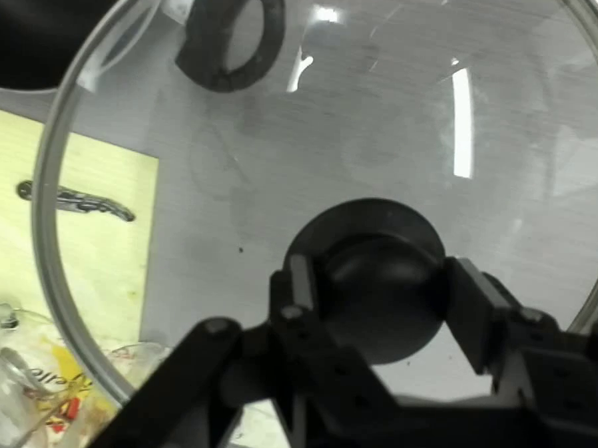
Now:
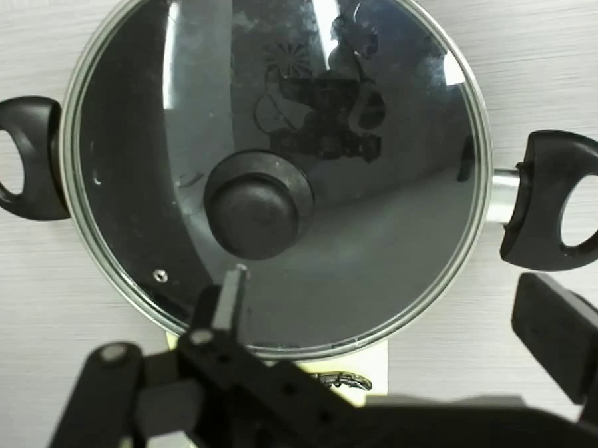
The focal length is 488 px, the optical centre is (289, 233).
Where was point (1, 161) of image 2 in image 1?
out of view
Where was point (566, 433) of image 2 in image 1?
on the gripper
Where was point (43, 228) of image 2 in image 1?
out of view
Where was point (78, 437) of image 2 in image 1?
on the gripper
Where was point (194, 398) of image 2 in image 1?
on the gripper
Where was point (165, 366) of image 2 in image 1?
on the gripper
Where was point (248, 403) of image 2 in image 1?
on the gripper
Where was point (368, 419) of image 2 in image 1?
on the gripper
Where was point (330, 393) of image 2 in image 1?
on the gripper
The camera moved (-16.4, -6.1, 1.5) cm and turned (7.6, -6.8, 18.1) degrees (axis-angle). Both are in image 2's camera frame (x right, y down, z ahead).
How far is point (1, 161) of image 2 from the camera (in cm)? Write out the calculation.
Match in image 1: out of view, so can't triangulate
Depth ≈ 43.7 cm
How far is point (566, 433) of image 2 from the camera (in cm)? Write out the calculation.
Match in image 1: it moves with the camera, so can't triangulate
Depth ≈ 8.5 cm
